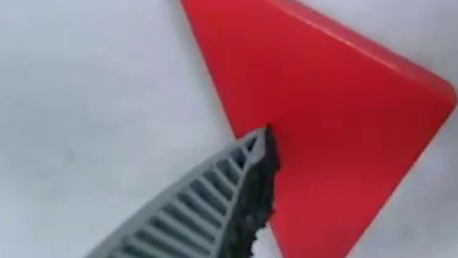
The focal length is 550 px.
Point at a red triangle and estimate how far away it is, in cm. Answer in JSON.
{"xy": [352, 111], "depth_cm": 11.5}
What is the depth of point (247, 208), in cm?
10.5
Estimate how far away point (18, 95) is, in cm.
12.4
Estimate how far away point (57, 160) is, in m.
0.130
